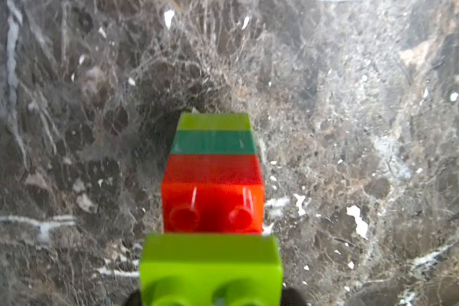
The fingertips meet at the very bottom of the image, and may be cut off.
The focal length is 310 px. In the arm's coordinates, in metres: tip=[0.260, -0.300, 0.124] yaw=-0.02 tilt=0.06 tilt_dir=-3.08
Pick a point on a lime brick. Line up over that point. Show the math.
Lime brick: pixel (209, 278)
Spot straight below the gripper: (209, 302)
Gap right in the picture ≈ 0.001 m
Gap up in the picture ≈ 0.025 m
Picture right, in the arm's axes = (cos(yaw), sin(yaw)) = (cos(-0.02), sin(-0.02)) = (1.000, -0.020)
Picture up, in the arm's axes = (-sin(yaw), cos(yaw)) = (0.020, 1.000)
Move = gap right * picture right + gap up * picture up = 0.001 * (1.000, -0.020) + 0.025 * (0.020, 1.000) = (0.002, 0.025) m
New position = tip + move = (0.260, -0.300) + (0.002, 0.025) = (0.262, -0.275) m
Length of the move = sqrt(0.002^2 + 0.025^2) = 0.025 m
Lined up already (within 0.02 m)? 0.025 >= 0.02, so no
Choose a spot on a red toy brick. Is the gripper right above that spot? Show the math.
Red toy brick: pixel (212, 187)
Spot straight below the gripper: (209, 302)
Gap right in the picture ≈ 0.000 m
Gap up in the picture ≈ 0.025 m
Picture right, in the arm's axes = (cos(yaw), sin(yaw)) = (cos(-0.02), sin(-0.02)) = (1.000, -0.020)
Picture up, in the arm's axes = (-sin(yaw), cos(yaw)) = (0.020, 1.000)
Move = gap right * picture right + gap up * picture up = 0.000 * (1.000, -0.020) + 0.025 * (0.020, 1.000) = (0.001, 0.025) m
New position = tip + move = (0.260, -0.300) + (0.001, 0.025) = (0.261, -0.275) m
Length of the move = sqrt(0.001^2 + 0.025^2) = 0.025 m
Lined up (within 0.02 m)? 0.025 >= 0.02, so no
